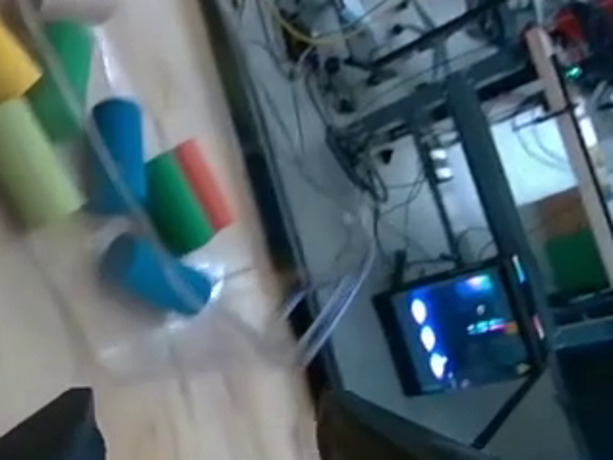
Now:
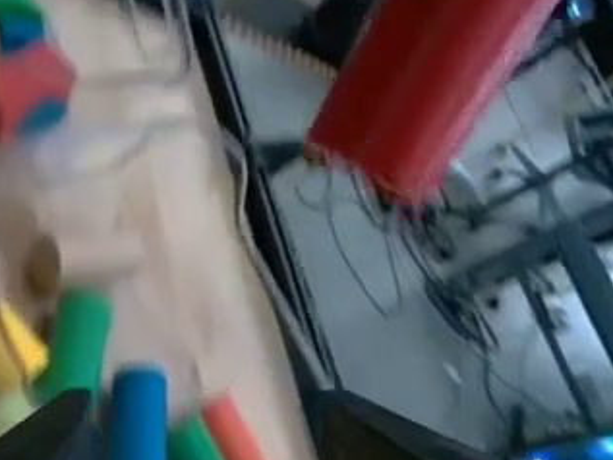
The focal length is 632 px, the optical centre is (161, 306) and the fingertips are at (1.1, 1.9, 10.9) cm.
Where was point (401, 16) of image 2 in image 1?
out of view
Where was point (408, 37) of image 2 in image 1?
out of view
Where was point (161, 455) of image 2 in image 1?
[141, 175]
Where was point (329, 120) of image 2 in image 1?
out of view
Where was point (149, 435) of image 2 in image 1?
[129, 157]
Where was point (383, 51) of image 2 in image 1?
out of view
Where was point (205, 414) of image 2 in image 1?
[176, 154]
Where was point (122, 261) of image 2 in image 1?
[98, 1]
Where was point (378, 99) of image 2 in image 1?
out of view
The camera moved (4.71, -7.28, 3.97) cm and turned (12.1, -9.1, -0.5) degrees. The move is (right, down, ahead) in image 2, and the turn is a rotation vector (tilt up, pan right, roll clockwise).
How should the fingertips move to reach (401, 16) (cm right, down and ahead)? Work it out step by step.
Match in image 1: out of view, so can't triangulate
Estimated depth ≈ 11.1 cm
Right of the camera = (x - centre x) · depth / focal length = (401 - 161) · 11.1 / 632 = 4.2 cm
Down from the camera = (y - centre y) · depth / focal length = (16 - 306) · 11.1 / 632 = -5.1 cm
Offset = (right, down, depth) - fingertips = (4.2, -5.1, 11.1) - (1.1, 1.9, 10.9) = (3.1, -7.0, 0.2) cm
Between the fingers? no
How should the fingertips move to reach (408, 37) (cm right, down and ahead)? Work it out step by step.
Match in image 1: out of view, so can't triangulate
Estimated depth ≈ 10.9 cm
Right of the camera = (x - centre x) · depth / focal length = (408 - 161) · 10.9 / 632 = 4.3 cm
Down from the camera = (y - centre y) · depth / focal length = (37 - 306) · 10.9 / 632 = -4.6 cm
Offset = (right, down, depth) - fingertips = (4.3, -4.6, 10.9) - (1.1, 1.9, 10.9) = (3.2, -6.5, 0.0) cm
Between the fingers? no
